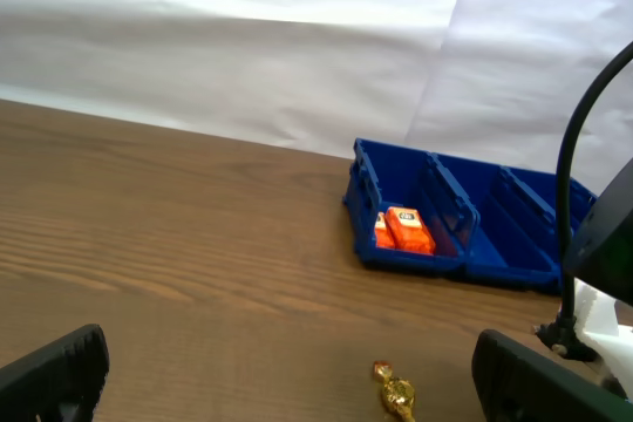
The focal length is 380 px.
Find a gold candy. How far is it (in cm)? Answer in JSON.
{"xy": [399, 392], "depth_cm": 26.4}
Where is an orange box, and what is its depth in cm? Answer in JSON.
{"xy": [412, 235], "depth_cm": 40.1}
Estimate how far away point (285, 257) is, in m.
0.380
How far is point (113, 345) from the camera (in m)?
0.264
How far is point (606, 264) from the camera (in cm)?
14.4
